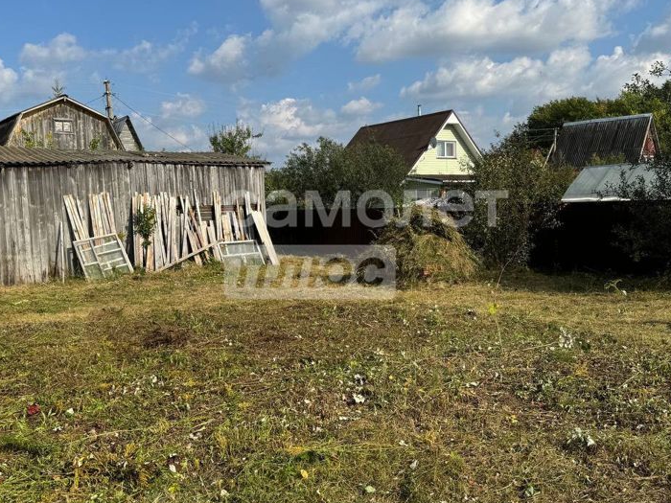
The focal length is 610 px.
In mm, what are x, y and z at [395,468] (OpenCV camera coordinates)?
(345, 1249, 3495)

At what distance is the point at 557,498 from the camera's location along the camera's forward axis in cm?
313

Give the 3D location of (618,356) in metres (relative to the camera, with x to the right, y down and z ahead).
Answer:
(2.58, 0.96, 5.47)

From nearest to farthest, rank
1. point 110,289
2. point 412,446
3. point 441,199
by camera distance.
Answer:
point 412,446, point 110,289, point 441,199

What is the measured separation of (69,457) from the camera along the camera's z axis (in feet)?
12.2

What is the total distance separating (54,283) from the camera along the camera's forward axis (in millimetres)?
11320

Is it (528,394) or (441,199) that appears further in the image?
(441,199)

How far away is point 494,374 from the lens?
200 inches

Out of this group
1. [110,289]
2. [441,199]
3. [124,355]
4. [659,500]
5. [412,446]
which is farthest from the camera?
[441,199]

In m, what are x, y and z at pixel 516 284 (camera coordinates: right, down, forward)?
(3.18, 0.57, 10.60)

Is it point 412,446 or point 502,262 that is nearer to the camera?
point 412,446

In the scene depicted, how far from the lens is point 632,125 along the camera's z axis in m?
28.1

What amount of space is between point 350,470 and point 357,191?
50.5 feet

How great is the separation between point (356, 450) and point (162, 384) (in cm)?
202

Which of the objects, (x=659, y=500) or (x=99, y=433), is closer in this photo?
(x=659, y=500)

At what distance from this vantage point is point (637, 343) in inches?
234

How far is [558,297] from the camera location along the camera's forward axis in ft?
29.7

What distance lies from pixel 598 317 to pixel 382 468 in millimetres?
4946

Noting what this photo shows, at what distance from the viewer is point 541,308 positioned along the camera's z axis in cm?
822

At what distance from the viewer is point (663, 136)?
961 cm

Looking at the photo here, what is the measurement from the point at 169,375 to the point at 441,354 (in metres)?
2.48

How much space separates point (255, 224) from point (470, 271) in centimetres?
539

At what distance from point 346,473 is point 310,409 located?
3.15 ft
